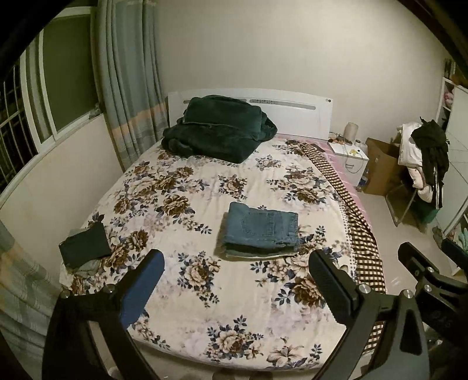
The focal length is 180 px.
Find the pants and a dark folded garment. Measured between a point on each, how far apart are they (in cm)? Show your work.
Pants: pixel (261, 228), depth ≈ 77.2 cm
Dark folded garment: pixel (84, 247), depth ≈ 68.4 cm
Offset in the image plane ≈ 93.6 cm
Depth offset = 77.2 - 68.4 = 8.8 cm
Total distance = √(offset in the image plane² + depth offset²) = √(93.6² + 8.8²) = 94.0 cm
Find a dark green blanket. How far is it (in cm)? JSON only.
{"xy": [219, 131], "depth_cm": 140.2}
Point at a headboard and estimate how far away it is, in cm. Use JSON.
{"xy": [292, 112], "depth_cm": 162.4}
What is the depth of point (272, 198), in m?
1.00
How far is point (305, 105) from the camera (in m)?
1.55
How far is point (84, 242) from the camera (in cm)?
70.0
